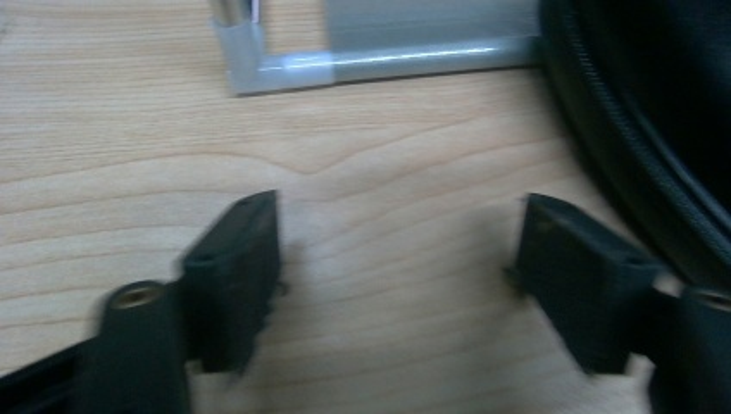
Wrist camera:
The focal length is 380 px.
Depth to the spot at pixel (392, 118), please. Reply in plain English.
The distance from the camera to the spot at pixel (392, 118) is 15.2 cm.
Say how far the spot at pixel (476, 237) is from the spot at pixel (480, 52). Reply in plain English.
Between the spot at pixel (476, 237) and the spot at pixel (480, 52), the distance is 7.8 cm.
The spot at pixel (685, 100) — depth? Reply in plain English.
The spot at pixel (685, 100) sits 11.7 cm from the camera.
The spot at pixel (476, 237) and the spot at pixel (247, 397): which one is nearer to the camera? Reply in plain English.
Between the spot at pixel (476, 237) and the spot at pixel (247, 397), the one closer to the camera is the spot at pixel (247, 397).
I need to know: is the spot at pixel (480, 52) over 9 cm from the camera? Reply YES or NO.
YES.
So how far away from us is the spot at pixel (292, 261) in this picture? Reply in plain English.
The depth of the spot at pixel (292, 261) is 12.7 cm.
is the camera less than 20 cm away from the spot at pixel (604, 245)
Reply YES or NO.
YES.
